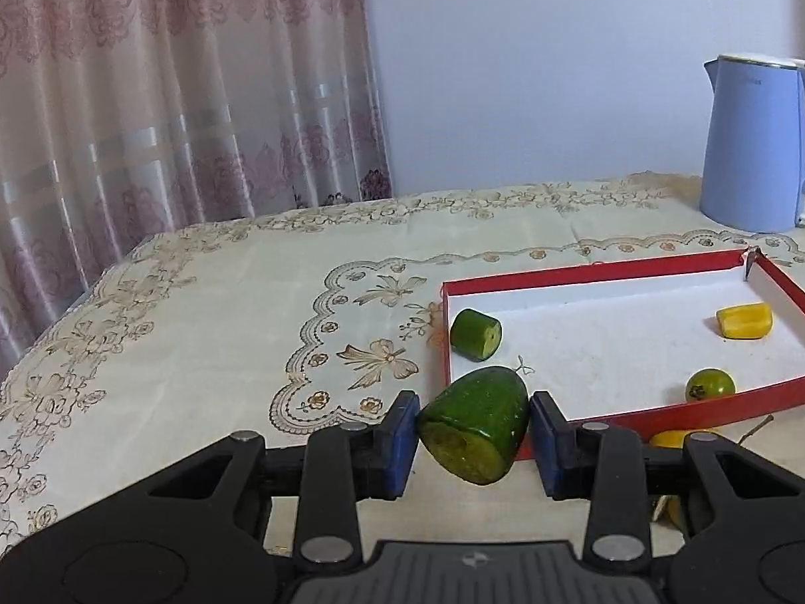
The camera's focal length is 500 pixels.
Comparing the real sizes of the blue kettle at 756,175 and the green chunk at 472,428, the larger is the blue kettle.
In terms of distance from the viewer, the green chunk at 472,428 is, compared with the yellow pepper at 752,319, closer.
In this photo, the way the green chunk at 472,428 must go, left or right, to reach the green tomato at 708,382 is right.
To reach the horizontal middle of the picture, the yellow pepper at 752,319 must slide left.
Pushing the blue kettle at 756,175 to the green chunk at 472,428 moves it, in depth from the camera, closer
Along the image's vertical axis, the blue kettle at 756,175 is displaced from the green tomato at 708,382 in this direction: up.
